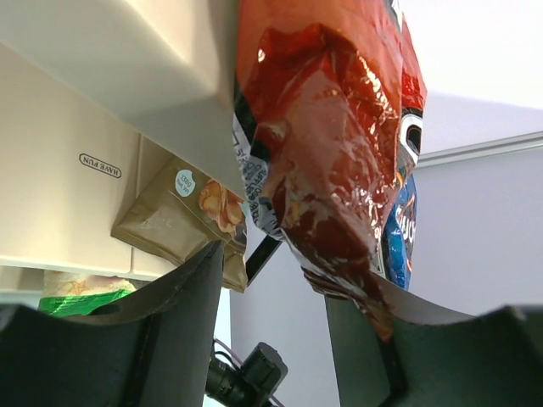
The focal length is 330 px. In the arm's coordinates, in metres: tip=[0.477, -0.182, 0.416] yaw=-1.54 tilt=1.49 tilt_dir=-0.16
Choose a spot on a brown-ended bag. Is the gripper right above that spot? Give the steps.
Brown-ended bag: pixel (183, 211)
Going straight down, the gripper lands at: (18, 284)
Offset right in the picture ≈ 0.105 m
Offset up in the picture ≈ 0.094 m
Picture right, in the arm's axes = (cos(yaw), sin(yaw)) = (cos(-1.54), sin(-1.54)) = (0.031, -1.000)
Picture up, in the arm's axes = (-sin(yaw), cos(yaw)) = (1.000, 0.031)
Move = offset right × picture right + offset up × picture up = 0.105 × (0.031, -1.000) + 0.094 × (1.000, 0.031) = (0.097, -0.102) m
Target = tip + move = (0.477, -0.182) + (0.097, -0.102) = (0.574, -0.284) m
Distance to move = √(0.097² + (-0.102)²) = 0.141 m
Lined up (within 0.02 m)? 0.141 ≥ 0.02, so no
